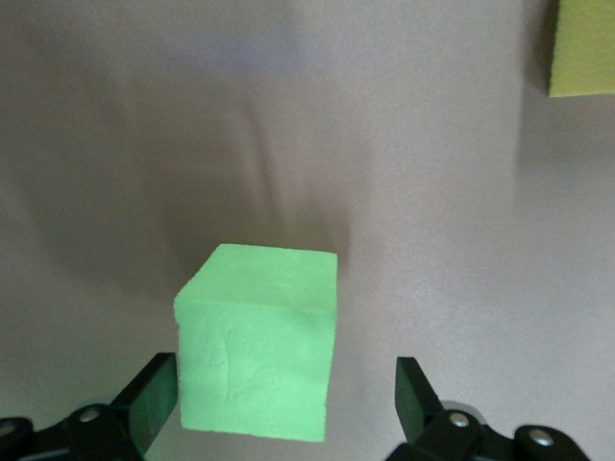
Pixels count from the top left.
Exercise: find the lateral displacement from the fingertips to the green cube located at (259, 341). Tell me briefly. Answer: Roughly 8 mm to the left.
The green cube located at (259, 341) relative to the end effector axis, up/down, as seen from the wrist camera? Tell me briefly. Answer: Estimate: 26 mm up.
